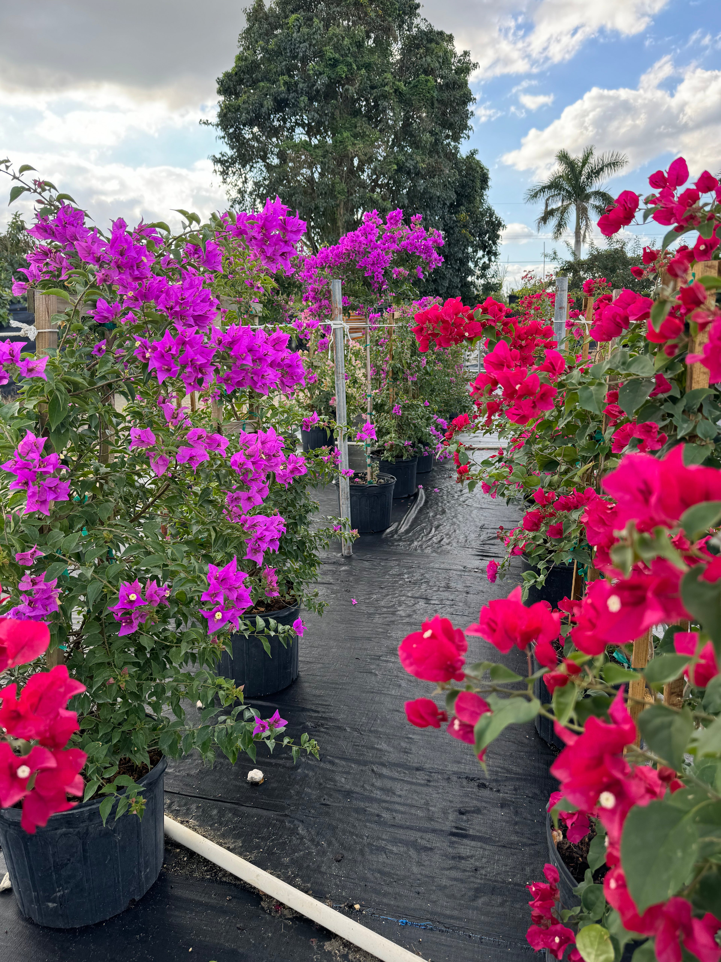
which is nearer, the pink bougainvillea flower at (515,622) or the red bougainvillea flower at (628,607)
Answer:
The red bougainvillea flower is closer.
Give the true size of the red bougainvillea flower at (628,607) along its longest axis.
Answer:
close to 0.072 metres
